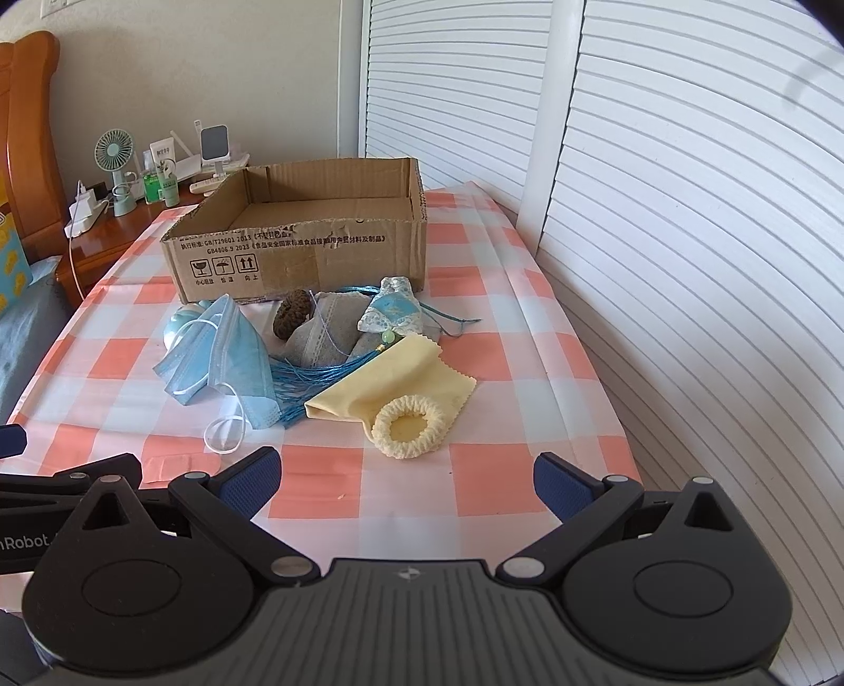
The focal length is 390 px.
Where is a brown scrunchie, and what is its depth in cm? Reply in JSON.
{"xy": [294, 311], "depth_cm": 30.8}
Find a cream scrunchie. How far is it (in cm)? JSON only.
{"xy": [405, 406], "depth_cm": 25.5}
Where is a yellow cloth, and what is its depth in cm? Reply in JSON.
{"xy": [411, 368], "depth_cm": 27.1}
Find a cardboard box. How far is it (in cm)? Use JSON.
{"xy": [323, 225], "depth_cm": 31.4}
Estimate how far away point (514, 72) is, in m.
0.452
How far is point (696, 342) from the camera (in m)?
0.323
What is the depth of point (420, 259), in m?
0.343
